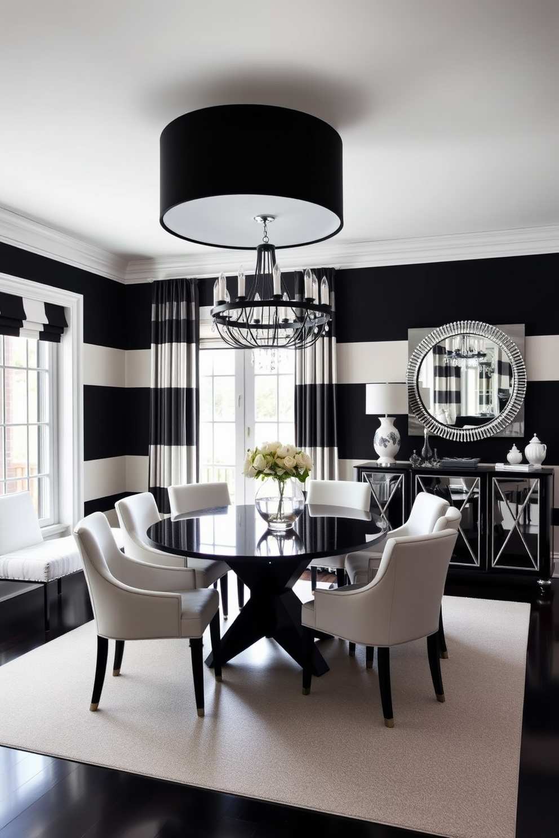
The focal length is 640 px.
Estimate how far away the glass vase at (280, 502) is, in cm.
350.8
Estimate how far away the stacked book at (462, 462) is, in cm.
503.9
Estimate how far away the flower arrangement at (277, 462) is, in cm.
344.7
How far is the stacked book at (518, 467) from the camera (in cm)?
484.4
